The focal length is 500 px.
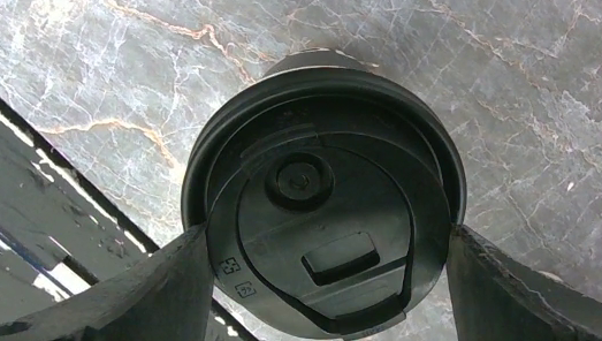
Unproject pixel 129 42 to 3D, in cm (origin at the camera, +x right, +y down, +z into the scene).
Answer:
(-8.7, -6.6, 26.2)

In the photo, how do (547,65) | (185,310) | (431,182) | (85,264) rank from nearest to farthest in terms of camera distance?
(185,310), (431,182), (547,65), (85,264)

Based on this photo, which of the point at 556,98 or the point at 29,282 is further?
the point at 29,282

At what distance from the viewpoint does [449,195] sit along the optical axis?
0.494 ft

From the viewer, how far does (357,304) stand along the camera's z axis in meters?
0.153

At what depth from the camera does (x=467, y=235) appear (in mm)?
126

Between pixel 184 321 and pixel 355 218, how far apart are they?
54 millimetres

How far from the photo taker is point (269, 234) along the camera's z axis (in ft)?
0.464

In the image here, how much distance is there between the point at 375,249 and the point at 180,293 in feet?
0.194

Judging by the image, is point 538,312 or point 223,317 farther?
point 223,317

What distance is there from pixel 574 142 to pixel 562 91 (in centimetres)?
3.3

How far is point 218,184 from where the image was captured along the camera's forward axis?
0.446 feet

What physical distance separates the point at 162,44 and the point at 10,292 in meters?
0.188

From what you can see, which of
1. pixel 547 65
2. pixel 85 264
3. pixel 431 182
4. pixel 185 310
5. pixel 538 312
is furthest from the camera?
pixel 85 264

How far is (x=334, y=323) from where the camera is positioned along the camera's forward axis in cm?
15.5

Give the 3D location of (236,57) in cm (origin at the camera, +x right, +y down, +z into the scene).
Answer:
(-3.3, -5.9, 26.4)

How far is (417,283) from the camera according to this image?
0.489 ft

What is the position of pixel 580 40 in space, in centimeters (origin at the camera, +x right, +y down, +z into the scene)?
(15.0, -6.9, 25.6)

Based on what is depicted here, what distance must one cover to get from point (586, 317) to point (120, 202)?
270 mm

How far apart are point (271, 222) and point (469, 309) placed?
0.187ft

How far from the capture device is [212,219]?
137 mm

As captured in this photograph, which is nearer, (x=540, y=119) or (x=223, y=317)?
(x=540, y=119)

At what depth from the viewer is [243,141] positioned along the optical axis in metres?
0.136
